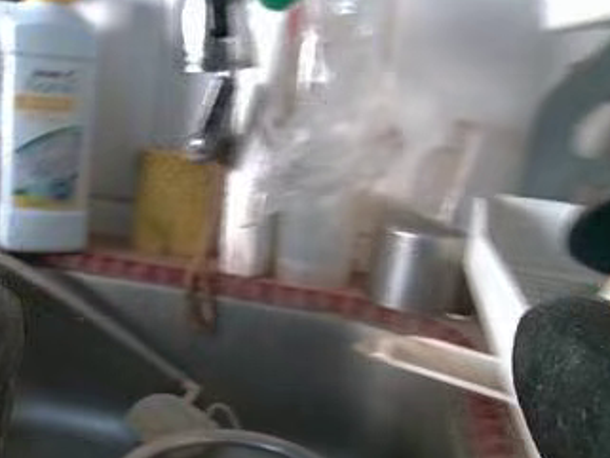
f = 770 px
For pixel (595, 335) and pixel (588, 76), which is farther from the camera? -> pixel (588, 76)
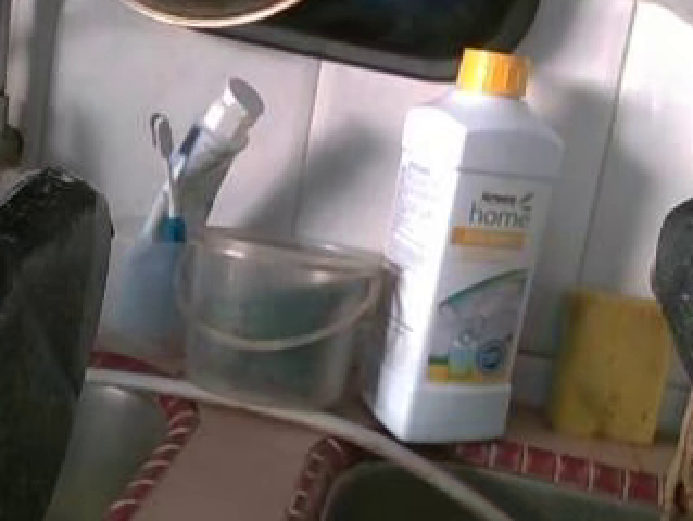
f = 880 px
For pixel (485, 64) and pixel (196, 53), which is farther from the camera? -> pixel (196, 53)
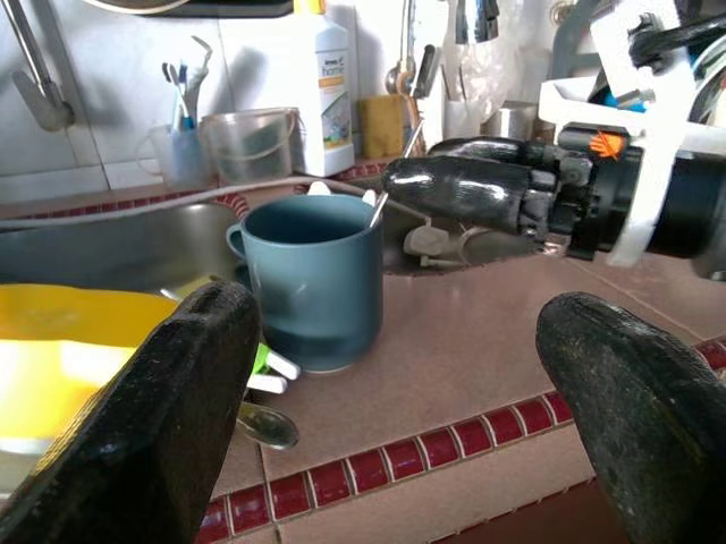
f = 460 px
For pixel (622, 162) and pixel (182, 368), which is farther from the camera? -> pixel (622, 162)
